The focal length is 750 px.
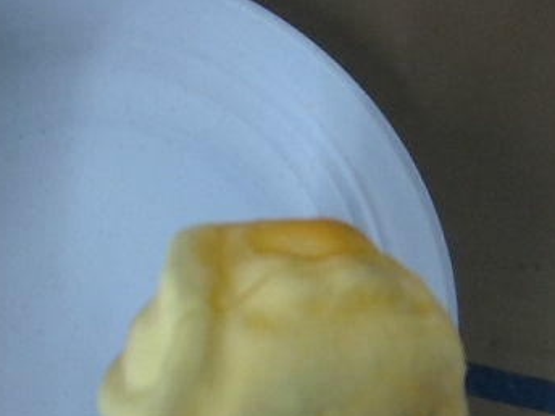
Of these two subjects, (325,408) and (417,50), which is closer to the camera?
(325,408)

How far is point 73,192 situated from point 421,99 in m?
0.104

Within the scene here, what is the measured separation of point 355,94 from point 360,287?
0.076 meters

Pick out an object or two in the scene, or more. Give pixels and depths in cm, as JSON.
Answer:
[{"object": "bread", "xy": [292, 407], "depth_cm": 12.0}]

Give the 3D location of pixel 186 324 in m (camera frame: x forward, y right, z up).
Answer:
(0.127, -0.016, -0.020)

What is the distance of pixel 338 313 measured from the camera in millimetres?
129

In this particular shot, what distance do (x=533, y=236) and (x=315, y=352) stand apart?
0.404 ft

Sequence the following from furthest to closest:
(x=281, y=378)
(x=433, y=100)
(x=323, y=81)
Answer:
(x=433, y=100) → (x=323, y=81) → (x=281, y=378)

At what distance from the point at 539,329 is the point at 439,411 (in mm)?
112

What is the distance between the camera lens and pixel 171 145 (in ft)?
0.706

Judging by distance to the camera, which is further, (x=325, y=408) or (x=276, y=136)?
(x=276, y=136)

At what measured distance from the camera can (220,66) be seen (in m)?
0.203

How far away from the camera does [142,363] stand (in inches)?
5.08

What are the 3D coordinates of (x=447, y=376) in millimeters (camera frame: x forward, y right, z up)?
(133, 30, -30)

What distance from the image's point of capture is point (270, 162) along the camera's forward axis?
214mm

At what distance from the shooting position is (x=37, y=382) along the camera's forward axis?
0.227m

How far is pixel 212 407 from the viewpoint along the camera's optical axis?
0.394ft

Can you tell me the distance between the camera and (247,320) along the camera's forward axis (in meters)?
0.127
